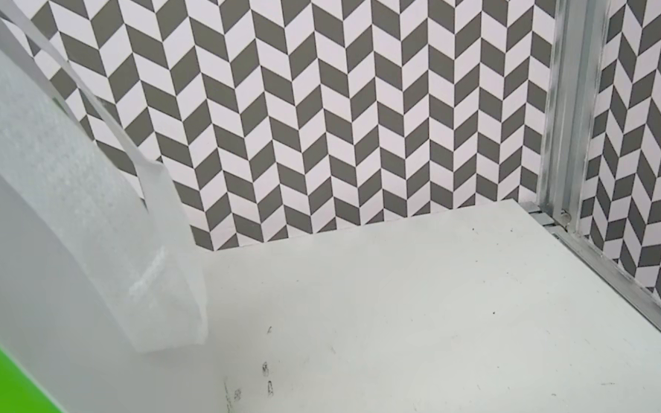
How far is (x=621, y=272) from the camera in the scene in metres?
0.425

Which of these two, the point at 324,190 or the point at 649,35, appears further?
the point at 324,190

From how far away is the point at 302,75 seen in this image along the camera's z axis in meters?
0.448

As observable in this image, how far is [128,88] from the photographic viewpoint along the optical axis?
1.405ft

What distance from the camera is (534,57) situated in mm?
474

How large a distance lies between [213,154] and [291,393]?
0.770 ft

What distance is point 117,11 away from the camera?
0.406 meters

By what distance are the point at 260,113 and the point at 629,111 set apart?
0.307m

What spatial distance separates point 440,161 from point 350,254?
13.7 centimetres

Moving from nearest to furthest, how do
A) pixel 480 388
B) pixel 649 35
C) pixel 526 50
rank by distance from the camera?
pixel 480 388 → pixel 649 35 → pixel 526 50

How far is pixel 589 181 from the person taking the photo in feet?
1.554

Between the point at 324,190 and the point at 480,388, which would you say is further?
the point at 324,190

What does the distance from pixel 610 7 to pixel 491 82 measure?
0.345ft

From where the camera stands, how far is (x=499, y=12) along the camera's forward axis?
455 mm

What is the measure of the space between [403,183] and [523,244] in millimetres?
129

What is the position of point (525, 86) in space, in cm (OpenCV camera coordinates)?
(18.7, -10.3, 48.4)

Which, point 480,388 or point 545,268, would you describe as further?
point 545,268

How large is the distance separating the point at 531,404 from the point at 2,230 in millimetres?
271

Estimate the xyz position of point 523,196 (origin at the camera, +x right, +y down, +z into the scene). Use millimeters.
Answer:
(206, -7, 529)

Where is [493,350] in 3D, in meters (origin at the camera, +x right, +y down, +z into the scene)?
(0.109, 0.090, 0.321)

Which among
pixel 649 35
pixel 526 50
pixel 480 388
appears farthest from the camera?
pixel 526 50

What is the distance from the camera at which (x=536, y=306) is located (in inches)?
14.28

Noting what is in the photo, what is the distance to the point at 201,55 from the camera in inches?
16.85
